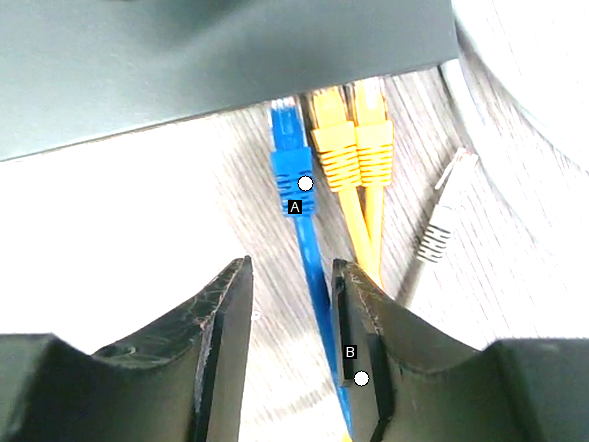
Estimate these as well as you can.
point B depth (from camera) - 89 mm.
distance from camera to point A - 147 mm.
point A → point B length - 73 mm.
